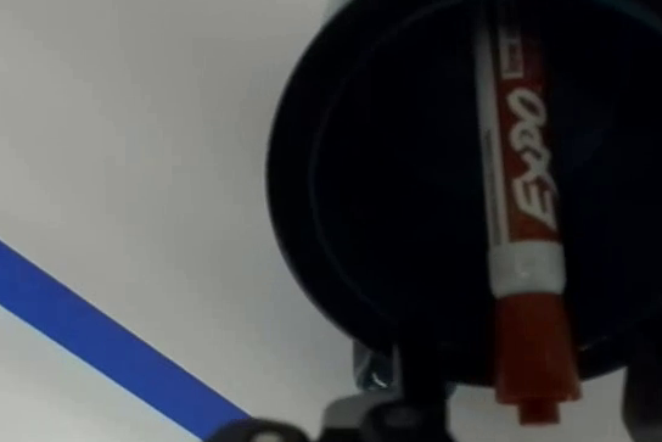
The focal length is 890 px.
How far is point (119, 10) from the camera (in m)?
0.257
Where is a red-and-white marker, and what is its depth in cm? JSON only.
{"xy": [534, 350], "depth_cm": 18.5}
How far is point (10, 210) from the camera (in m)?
0.296
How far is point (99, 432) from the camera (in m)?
0.352
